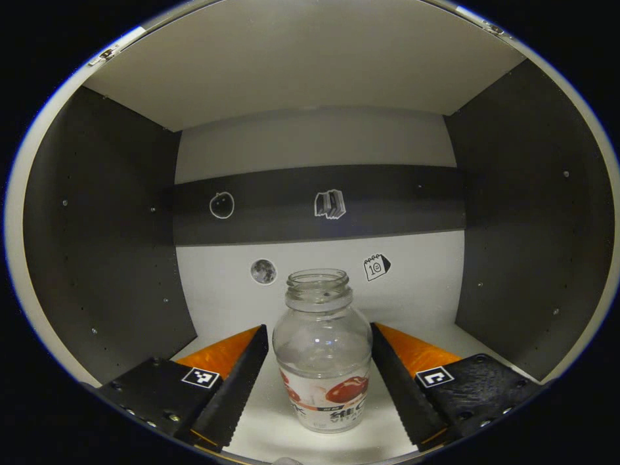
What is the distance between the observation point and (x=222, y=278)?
28.8cm

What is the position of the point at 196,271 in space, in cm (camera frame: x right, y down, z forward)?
(-17.6, 6.7, 28.9)

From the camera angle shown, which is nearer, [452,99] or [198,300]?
[452,99]

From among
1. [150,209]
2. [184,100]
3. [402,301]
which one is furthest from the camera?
[402,301]

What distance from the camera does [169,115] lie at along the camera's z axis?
0.694ft

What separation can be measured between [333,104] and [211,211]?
9.86 inches

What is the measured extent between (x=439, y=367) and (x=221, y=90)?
1.142 feet

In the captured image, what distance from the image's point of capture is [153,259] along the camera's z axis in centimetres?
23.7

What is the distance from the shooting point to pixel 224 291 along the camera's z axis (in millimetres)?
291

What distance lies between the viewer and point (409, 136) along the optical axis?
0.868 ft

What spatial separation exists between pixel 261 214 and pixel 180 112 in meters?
0.22

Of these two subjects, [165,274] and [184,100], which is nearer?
[184,100]

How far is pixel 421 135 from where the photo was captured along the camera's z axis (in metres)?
0.26

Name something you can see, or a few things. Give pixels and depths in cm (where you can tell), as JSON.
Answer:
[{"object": "cabinet", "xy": [97, 258]}, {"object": "bottle", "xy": [323, 353], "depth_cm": 9.5}]

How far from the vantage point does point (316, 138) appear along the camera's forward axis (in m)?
0.27

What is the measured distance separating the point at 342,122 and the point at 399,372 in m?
0.32

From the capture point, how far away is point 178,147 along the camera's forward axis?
0.28 meters

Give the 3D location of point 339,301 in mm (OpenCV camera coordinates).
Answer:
(15, 40, 104)
